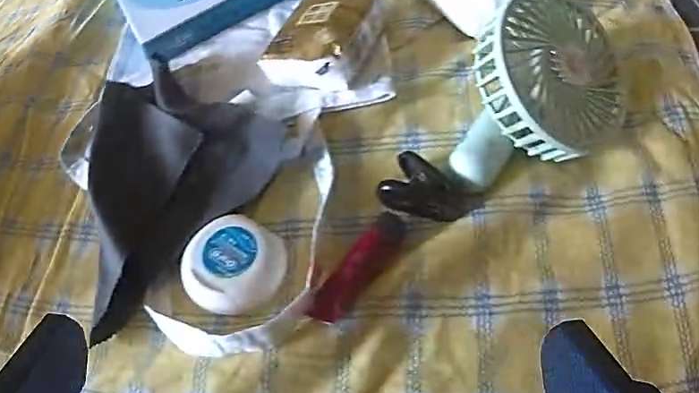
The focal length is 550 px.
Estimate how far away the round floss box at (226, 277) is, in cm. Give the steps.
True size: about 4.5 cm
Endpoints: (205, 310), (260, 226)
Size in pixels = sqrt((260 - 205)^2 + (310 - 226)^2) = 100 px
Distance from the camera = focal length * true size / size in pixels = 550 * 4.5 / 100 = 24.8 cm
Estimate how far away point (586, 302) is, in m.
0.207
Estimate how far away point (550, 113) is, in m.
0.225
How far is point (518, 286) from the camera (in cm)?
21.9
